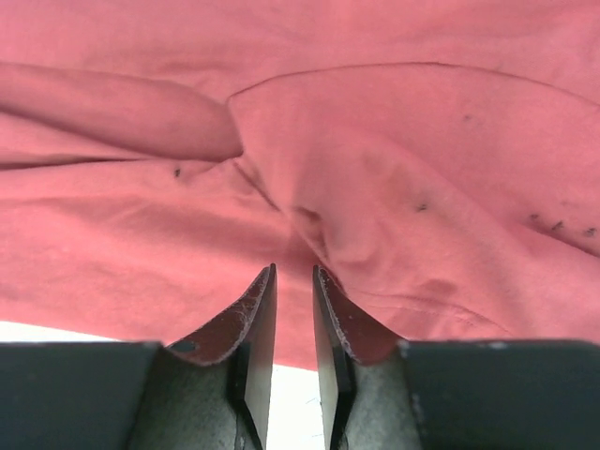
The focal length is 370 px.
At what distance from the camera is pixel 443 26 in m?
0.15

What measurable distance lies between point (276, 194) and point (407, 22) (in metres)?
0.09

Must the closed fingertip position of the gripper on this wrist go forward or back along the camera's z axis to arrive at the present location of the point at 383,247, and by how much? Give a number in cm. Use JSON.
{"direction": "forward", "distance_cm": 2.2}

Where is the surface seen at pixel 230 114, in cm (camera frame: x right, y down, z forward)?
(-3.0, -4.9, 16.2)

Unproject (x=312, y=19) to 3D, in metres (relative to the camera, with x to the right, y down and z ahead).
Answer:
(0.006, -0.087, 0.153)

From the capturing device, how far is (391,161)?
154 millimetres

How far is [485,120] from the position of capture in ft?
0.54

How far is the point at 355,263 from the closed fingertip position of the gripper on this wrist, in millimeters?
39

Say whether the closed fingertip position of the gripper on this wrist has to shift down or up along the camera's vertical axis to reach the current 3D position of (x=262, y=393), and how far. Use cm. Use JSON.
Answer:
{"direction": "down", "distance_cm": 2.3}

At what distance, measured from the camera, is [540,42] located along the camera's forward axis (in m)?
0.15

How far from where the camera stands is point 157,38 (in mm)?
150

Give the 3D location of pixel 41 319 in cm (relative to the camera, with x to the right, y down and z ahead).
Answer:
(-12.8, 4.6, 18.0)

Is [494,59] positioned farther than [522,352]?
Yes

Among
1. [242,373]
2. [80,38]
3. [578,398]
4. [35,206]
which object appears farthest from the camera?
[35,206]

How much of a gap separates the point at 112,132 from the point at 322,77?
9.4 centimetres

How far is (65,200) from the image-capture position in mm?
164

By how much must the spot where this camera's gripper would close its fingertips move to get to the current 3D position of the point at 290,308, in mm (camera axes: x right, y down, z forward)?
(-2, 24, 48)

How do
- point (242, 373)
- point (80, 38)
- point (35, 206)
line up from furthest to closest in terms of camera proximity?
point (35, 206), point (80, 38), point (242, 373)

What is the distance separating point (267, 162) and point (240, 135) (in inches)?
0.61

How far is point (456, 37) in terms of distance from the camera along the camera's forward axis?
15.3 centimetres

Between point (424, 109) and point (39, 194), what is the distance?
0.570 feet

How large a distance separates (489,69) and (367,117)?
2.19 inches

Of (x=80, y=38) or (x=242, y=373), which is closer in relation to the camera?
(x=242, y=373)

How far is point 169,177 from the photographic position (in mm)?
154

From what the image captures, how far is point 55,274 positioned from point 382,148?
164 millimetres

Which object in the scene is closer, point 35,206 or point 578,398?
point 578,398

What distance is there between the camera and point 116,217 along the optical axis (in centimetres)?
16.6
